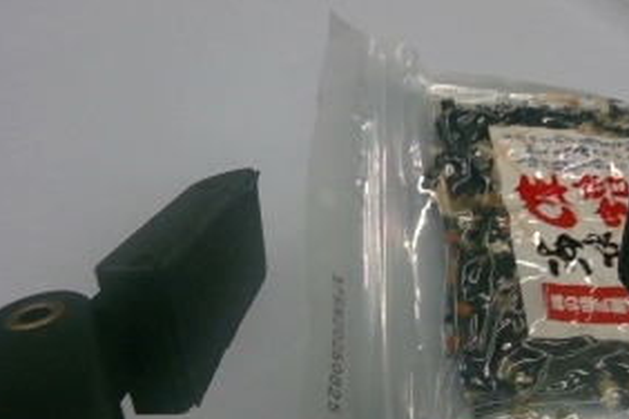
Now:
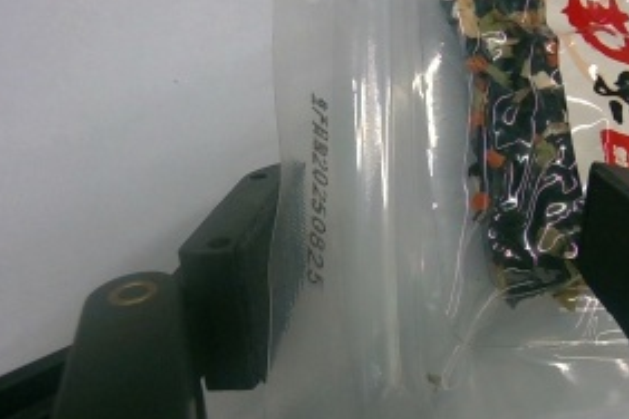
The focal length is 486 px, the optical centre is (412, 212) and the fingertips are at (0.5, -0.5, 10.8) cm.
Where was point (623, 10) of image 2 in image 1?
[562, 183]
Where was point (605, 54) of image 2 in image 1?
[546, 222]
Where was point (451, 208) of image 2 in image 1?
[432, 348]
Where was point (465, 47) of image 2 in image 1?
[442, 224]
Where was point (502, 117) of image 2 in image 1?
[469, 277]
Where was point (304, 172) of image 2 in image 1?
[327, 331]
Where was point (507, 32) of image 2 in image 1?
[473, 210]
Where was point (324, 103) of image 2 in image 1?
[341, 279]
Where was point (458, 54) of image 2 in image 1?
[437, 229]
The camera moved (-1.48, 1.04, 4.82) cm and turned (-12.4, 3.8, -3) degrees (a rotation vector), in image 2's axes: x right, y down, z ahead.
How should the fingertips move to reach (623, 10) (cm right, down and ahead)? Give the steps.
Match in image 1: (562, 183)
Lens distortion: small
With the camera's turn undone = (562, 183) rotated by (12.4, -3.8, 3) degrees = (536, 83)
Disparity in x = 536 - 623 = -87 px
Pixels from centre = 536 - 412 = 124 px
Depth = (focal length * move right - pixels from centre * move ahead) / disparity = (486 * (-1.48) - 124 * 4.82) / (-87) = (-719.28 - 597.68) / (-87) = -1316.96 / (-87) = 15.1 cm
Right of the camera = (x - centre x) * depth / focal length = (623 - 412) * 15.1 / 486 = 6.6 cm
Down from the camera = (y - centre y) * depth / focal length = (10 - 212) * 15.1 / 486 = -6.3 cm
From the fingertips = (right, down, depth) - fingertips = (6.6, -6.3, 15.1) - (0.5, -0.5, 10.8) = (6.1, -5.8, 4.3) cm
Would closing now pinch that exact spot? no
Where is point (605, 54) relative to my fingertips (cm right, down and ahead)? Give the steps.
Match in image 1: (546, 222)
Lens distortion: small
With the camera's turn undone = (546, 222) rotated by (12.4, -3.8, 3) degrees = (516, 123)
Disparity in x = 516 - 605 = -89 px
Pixels from centre = 516 - 412 = 104 px
Depth = (focal length * move right - pixels from centre * move ahead) / disparity = (486 * (-1.48) - 104 * 4.82) / (-89) = (-719.28 - 501.28) / (-89) = -1220.56 / (-89) = 13.7 cm
Right of the camera = (x - centre x) * depth / focal length = (605 - 412) * 13.7 / 486 = 5.4 cm
Down from the camera = (y - centre y) * depth / focal length = (54 - 212) * 13.7 / 486 = -4.5 cm
From the fingertips = (right, down, depth) - fingertips = (5.4, -4.5, 13.7) - (0.5, -0.5, 10.8) = (4.9, -4.0, 2.9) cm
Would closing now pinch that exact spot? no
